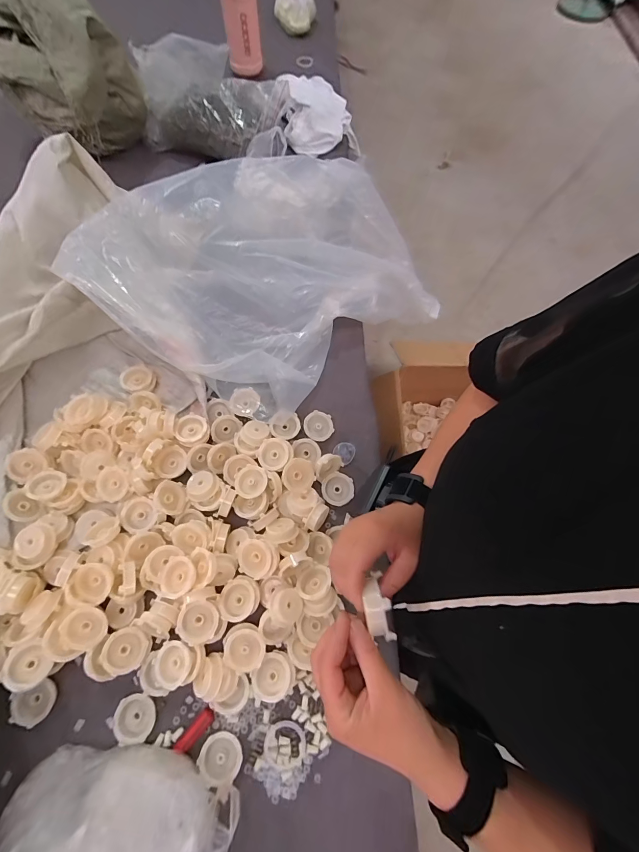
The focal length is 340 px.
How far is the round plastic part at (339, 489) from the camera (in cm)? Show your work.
Opposite edges: (338, 471), (338, 507)
True size ≈ 6.1 cm
Size in the image = 507 − 471 = 36 px
Distance = focal length × true size ÷ size in the image = 340 × 6.1 ÷ 36 = 57.6 cm
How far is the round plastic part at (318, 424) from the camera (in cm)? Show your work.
Opposite edges: (318, 410), (318, 442)
True size ≈ 5.8 cm
Size in the image = 442 − 410 = 32 px
Distance = focal length × true size ÷ size in the image = 340 × 5.8 ÷ 32 = 61.6 cm
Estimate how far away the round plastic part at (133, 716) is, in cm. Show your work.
Opposite edges: (134, 693), (134, 744)
True size ≈ 6.9 cm
Size in the image = 744 − 693 = 51 px
Distance = focal length × true size ÷ size in the image = 340 × 6.9 ÷ 51 = 46.0 cm
